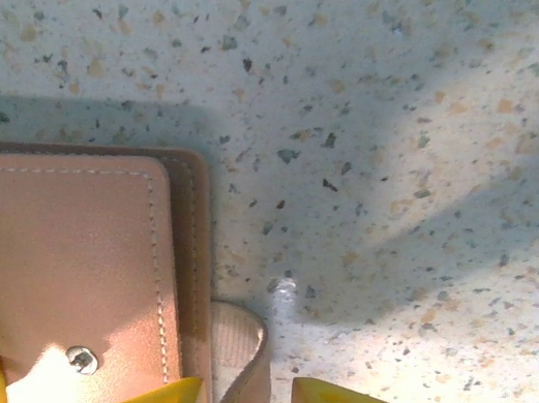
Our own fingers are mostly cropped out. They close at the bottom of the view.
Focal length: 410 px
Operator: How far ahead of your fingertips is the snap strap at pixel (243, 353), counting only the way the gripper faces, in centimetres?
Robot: I'd say 1.8 centimetres.
